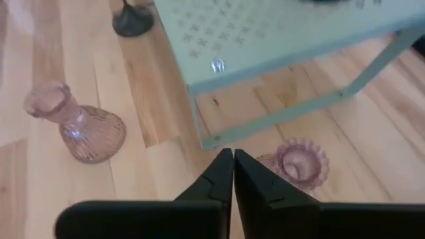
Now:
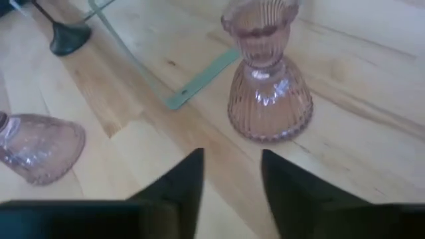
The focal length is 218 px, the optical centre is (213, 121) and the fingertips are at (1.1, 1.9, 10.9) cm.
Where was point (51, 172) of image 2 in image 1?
[93, 157]
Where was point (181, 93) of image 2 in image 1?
[215, 137]
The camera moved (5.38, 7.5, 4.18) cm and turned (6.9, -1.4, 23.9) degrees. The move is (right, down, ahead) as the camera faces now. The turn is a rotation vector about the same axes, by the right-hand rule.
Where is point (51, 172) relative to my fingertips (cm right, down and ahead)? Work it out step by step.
In image 1: (93, 157)
Lens distortion: small
Corrected for the turn = (93, 157) rotated by (-6.9, 1.4, -23.9) degrees = (126, 230)
Parallax in x = 126 − 51 = 75 px
Pixels from centre = 126 − 213 = -87 px
Depth = (focal length × move right − pixels from centre × move ahead) / parallax = (218 × 5.38 − (-87) × 4.18) / 75 = (1172.84 − (-363.66)) / 75 = 1536.5 / 75 = 20.5 cm
Right of the camera ≈ -15.5 cm
Down from the camera ≈ 4.8 cm
From the fingertips = (right, down, depth) − fingertips = (-15.5, 4.8, 20.5) − (1.1, 1.9, 10.9) = (-16.6, 2.9, 9.6) cm
Is that point where the fingertips would close? no
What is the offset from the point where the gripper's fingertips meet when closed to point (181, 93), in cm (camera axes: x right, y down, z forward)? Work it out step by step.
In image 1: (215, 137)
Lens distortion: small
Corrected for the turn = (215, 137) rotated by (-6.9, 1.4, -23.9) degrees = (232, 160)
Parallax in y = 160 − 93 = 67 px
Pixels from centre = 160 − 121 = 39 px
Depth = (focal length × move down − pixels from centre × move ahead) / parallax = (218 × 7.5 − 39 × 4.18) / 67 = (1635 − 163.02) / 67 = 1471.98 / 67 = 22.0 cm
Right of the camera = (x − centre x) × depth / focal length = (181 − 213) × 22.0 / 218 = -3.2 cm
Down from the camera = (y − centre y) × depth / focal length = (93 − 121) × 22.0 / 218 = -2.8 cm
From the fingertips = (right, down, depth) − fingertips = (-3.2, -2.8, 22.0) − (1.1, 1.9, 10.9) = (-4.3, -4.7, 11.1) cm
Is that point where the fingertips would close? no
